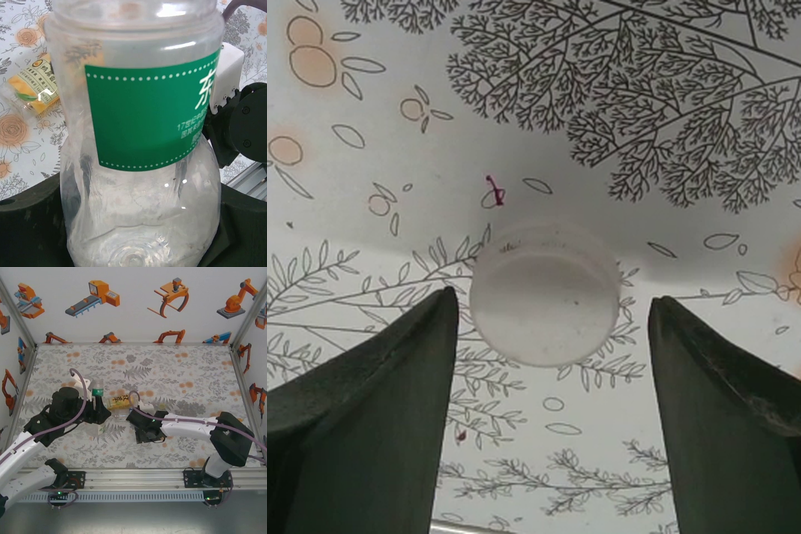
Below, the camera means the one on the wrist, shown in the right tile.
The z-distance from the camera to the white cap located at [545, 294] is 5.9 inches.
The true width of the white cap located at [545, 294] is 1.5 inches.
